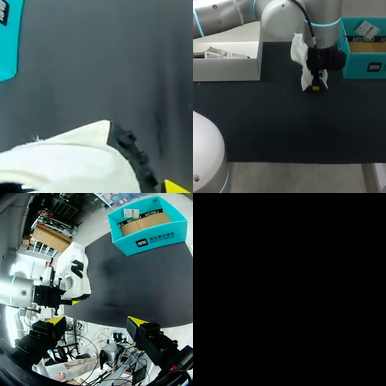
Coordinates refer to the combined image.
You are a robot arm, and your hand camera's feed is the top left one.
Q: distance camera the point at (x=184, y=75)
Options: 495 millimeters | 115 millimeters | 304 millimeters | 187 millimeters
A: 304 millimeters
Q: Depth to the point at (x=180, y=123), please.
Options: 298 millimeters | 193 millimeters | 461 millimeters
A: 298 millimeters
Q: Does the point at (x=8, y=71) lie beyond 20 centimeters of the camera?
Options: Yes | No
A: Yes
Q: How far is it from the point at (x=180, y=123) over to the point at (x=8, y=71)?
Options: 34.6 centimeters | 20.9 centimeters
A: 34.6 centimeters
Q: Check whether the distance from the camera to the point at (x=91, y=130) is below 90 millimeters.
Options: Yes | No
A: No
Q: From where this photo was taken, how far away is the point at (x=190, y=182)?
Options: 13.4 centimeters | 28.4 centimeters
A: 28.4 centimeters
